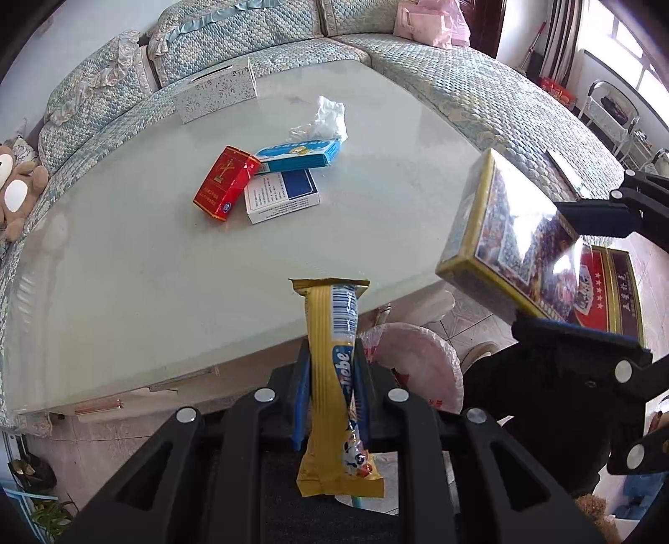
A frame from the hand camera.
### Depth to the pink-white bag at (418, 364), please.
Depth: 53 centimetres.

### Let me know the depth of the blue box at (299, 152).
Looks like 27 centimetres.

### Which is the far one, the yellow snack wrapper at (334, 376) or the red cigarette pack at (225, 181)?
The red cigarette pack is further away.

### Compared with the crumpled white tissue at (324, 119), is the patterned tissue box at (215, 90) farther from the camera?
Yep.

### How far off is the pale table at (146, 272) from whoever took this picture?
It's about 27 centimetres away.

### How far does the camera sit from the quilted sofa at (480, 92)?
It's about 53 centimetres away.

